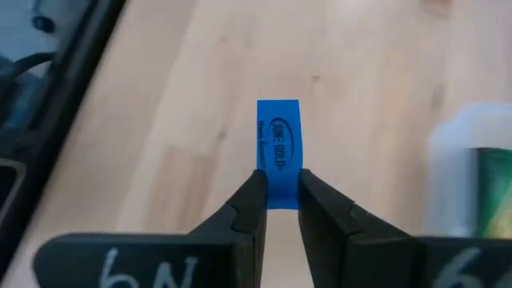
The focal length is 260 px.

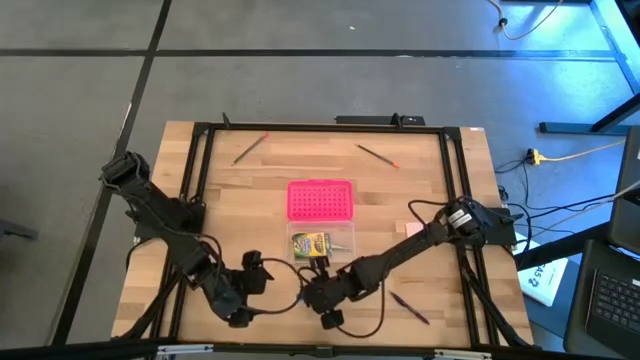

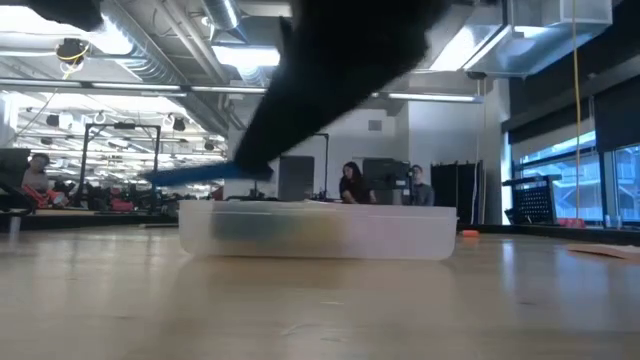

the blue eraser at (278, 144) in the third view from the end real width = 0.7 inches
